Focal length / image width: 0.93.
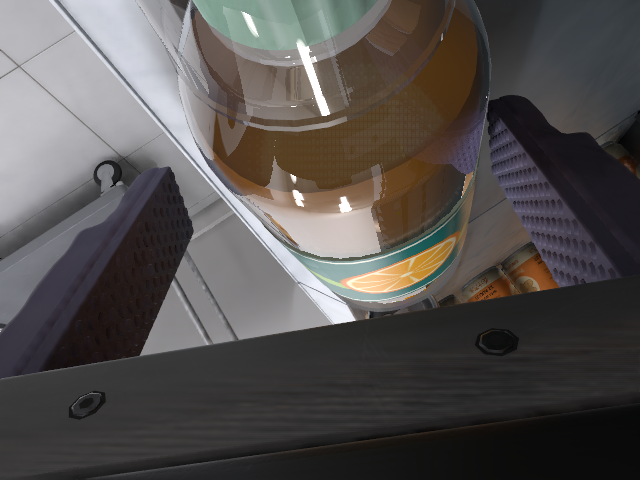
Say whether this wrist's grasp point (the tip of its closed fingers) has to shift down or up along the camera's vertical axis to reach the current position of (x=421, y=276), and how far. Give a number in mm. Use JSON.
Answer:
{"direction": "down", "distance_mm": 34}

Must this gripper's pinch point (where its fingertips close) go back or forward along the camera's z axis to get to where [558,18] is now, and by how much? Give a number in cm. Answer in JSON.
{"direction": "forward", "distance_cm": 6.7}

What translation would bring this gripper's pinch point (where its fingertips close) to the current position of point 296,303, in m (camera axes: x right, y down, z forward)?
(-0.107, 0.301, 2.430)

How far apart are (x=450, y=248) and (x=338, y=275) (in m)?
0.039

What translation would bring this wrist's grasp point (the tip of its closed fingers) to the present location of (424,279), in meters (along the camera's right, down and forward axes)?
(0.032, 0.035, 0.020)

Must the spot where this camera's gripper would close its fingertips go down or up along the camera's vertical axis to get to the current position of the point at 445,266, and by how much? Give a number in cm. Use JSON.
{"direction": "down", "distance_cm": 3.1}

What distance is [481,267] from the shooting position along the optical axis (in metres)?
0.787

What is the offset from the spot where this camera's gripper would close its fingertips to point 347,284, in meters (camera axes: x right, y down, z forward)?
(0.005, 0.036, 0.003)

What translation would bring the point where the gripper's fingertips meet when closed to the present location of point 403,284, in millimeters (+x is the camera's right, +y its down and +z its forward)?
(24, 37, 13)

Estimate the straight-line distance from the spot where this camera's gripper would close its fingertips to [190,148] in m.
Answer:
0.083

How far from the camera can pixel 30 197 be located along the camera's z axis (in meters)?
2.026

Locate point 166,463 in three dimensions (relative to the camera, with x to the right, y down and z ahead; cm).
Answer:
(-1.6, 2.4, 6.4)

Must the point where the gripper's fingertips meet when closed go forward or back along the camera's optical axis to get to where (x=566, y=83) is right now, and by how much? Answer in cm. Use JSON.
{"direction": "forward", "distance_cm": 14.8}

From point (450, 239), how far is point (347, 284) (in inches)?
1.38

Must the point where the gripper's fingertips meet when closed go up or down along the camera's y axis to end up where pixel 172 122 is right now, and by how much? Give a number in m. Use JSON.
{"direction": "up", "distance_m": 0.021}

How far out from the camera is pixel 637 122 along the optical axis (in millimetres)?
535

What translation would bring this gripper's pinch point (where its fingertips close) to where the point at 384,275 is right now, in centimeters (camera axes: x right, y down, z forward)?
(1.6, 3.2, -0.8)

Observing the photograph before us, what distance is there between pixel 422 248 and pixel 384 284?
3.0 cm

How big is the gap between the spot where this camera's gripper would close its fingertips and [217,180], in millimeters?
106

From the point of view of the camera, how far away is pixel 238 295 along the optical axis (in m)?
2.662
